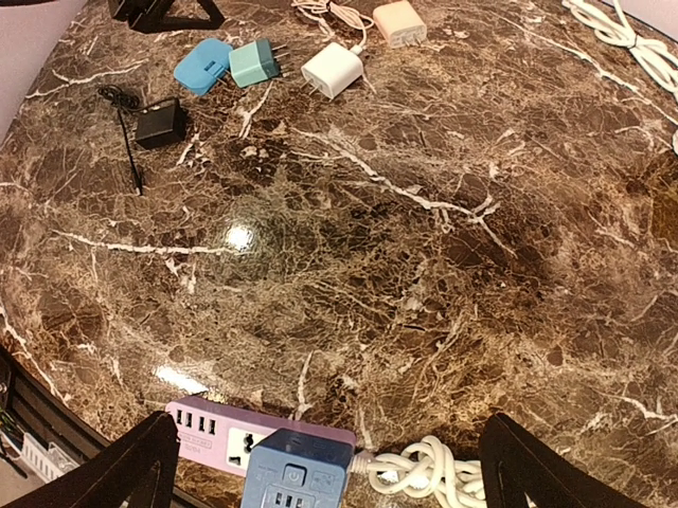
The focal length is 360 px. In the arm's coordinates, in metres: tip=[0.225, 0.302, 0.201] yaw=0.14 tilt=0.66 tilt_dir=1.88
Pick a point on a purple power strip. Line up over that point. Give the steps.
Purple power strip: at (206, 422)
Spot straight below the gripper: (363, 368)
Offset right in the image ≈ -0.124 m
Offset up in the image ≈ -0.047 m
Image right, in the arm's axes = (cos(yaw), sin(yaw)) = (cos(0.14), sin(0.14)) = (0.990, 0.140)
Image up, in the arm's axes = (-sin(yaw), cos(yaw)) = (-0.140, 0.990)
Move = offset right × image right + offset up × image up = -0.124 × (0.990, 0.140) + (-0.047) × (-0.140, 0.990) = (-0.116, -0.064) m
New position = tip + move = (0.225, 0.302) + (-0.116, -0.064) = (0.109, 0.238) m
Length of the move = √((-0.116)² + (-0.064)²) = 0.132 m
Lined up already (within 0.02 m)? 0.132 ≥ 0.02, so no
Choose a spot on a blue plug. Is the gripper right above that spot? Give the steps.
Blue plug: at (206, 64)
Spot straight below the gripper: (363, 368)
Offset right in the image ≈ -0.159 m
Offset up in the image ≈ 0.305 m
Image right, in the arm's axes = (cos(yaw), sin(yaw)) = (cos(0.14), sin(0.14)) = (0.990, 0.140)
Image up, in the arm's axes = (-sin(yaw), cos(yaw)) = (-0.140, 0.990)
Move = offset right × image right + offset up × image up = -0.159 × (0.990, 0.140) + 0.305 × (-0.140, 0.990) = (-0.200, 0.280) m
New position = tip + move = (0.225, 0.302) + (-0.200, 0.280) = (0.025, 0.582) m
Length of the move = √((-0.200)² + 0.280²) = 0.344 m
Lined up (within 0.02 m)? 0.344 ≥ 0.02, so no
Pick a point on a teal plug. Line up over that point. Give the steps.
Teal plug: at (252, 62)
Spot straight below the gripper: (363, 368)
Offset right in the image ≈ -0.099 m
Offset up in the image ≈ 0.283 m
Image right, in the arm's axes = (cos(yaw), sin(yaw)) = (cos(0.14), sin(0.14)) = (0.990, 0.140)
Image up, in the arm's axes = (-sin(yaw), cos(yaw)) = (-0.140, 0.990)
Move = offset right × image right + offset up × image up = -0.099 × (0.990, 0.140) + 0.283 × (-0.140, 0.990) = (-0.138, 0.266) m
New position = tip + move = (0.225, 0.302) + (-0.138, 0.266) = (0.087, 0.568) m
Length of the move = √((-0.138)² + 0.266²) = 0.300 m
Lined up already (within 0.02 m)? 0.300 ≥ 0.02, so no
